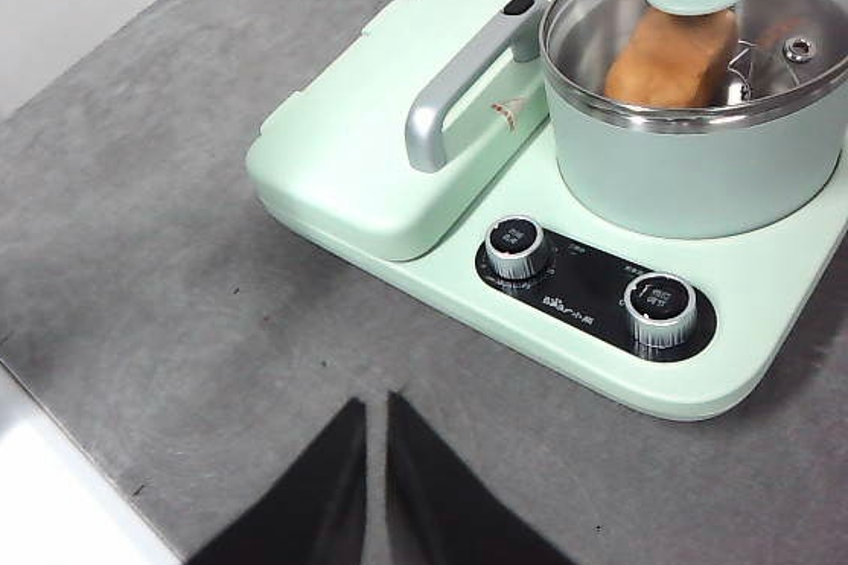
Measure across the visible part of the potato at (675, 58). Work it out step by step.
Actual span ≈ 5.3 cm
Edges: (619, 57), (728, 59)
Apparent span = √((728 − 619)² + (59 − 57)²) = 109 px
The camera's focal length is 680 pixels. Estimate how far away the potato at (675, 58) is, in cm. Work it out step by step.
Distance = focal length × actual span / apparent span = 680 × 5.3 / 109 = 33.1 cm
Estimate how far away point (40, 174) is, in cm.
72.7
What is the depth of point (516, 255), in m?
0.382
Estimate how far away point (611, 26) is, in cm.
38.0
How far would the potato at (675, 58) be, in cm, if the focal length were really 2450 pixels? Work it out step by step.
Distance = focal length × actual span / apparent span = 2450 × 5.3 / 109 = 119.1 cm
